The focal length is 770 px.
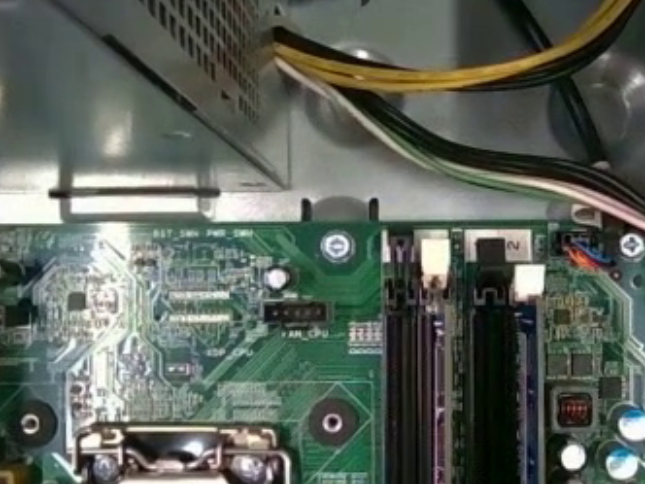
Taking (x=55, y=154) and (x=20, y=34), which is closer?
(x=20, y=34)

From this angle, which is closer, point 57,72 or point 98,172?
point 57,72

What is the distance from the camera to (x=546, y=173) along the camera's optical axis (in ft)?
0.607

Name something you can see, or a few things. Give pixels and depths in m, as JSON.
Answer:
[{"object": "ram stick", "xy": [502, 442], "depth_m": 0.168}]

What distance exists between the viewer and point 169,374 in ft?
0.634

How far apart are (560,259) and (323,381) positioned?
0.065 metres

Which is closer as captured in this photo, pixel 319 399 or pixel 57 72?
pixel 57 72

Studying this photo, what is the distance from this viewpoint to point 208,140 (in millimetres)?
134

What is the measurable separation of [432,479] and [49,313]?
0.336 feet

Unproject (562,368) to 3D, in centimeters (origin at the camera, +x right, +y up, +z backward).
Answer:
(5.8, -3.1, -18.1)

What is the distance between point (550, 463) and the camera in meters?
0.174

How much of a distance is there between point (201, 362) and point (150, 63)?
0.110 m

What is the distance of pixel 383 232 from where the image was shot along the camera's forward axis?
190 mm

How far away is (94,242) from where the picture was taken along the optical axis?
0.198 meters

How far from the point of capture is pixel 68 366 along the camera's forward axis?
196 mm

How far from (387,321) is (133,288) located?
0.064 m

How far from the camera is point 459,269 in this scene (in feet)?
0.578

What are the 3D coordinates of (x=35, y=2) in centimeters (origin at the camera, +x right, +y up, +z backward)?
(-2.5, 2.1, -7.0)
